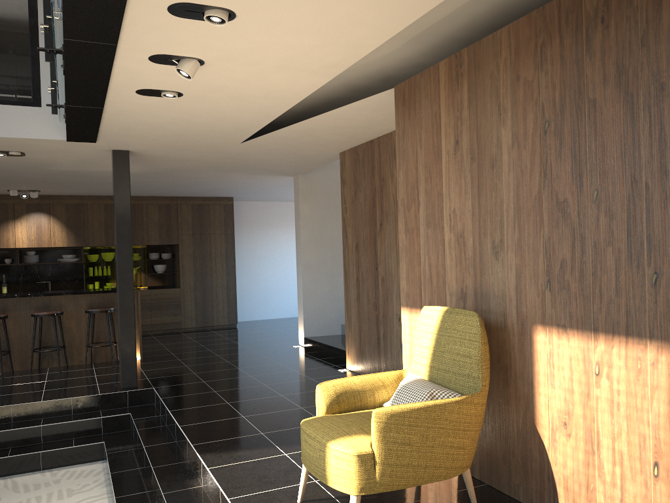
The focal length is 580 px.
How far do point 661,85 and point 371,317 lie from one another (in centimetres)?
447

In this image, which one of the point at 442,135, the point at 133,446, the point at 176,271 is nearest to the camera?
the point at 442,135

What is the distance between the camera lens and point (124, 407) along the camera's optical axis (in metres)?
6.41

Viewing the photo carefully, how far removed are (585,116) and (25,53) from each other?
2645 centimetres

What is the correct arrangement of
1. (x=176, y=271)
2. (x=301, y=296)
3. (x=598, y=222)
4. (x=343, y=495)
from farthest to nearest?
1. (x=176, y=271)
2. (x=301, y=296)
3. (x=343, y=495)
4. (x=598, y=222)

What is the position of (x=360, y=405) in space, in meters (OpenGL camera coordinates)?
(0.15, -0.88, -3.51)

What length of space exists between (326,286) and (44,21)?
599 cm

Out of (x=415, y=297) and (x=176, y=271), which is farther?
(x=176, y=271)

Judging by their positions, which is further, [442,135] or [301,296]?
[301,296]

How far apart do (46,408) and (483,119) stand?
5.29 meters

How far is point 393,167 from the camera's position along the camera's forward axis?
602 centimetres

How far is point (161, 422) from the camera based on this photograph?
578cm

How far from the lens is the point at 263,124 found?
5503mm

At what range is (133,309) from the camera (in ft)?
21.6

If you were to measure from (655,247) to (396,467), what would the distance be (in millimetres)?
1562

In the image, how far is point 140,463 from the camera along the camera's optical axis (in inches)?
203

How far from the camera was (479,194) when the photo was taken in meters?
3.52

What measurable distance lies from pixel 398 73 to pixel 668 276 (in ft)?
10.8

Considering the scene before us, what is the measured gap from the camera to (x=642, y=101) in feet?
8.24

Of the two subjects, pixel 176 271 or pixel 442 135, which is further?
pixel 176 271

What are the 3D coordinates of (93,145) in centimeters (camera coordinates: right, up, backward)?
(-261, 123, -626)

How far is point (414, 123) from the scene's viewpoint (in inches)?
164

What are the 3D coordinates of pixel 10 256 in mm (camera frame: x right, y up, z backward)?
(-6195, 58, -11064)
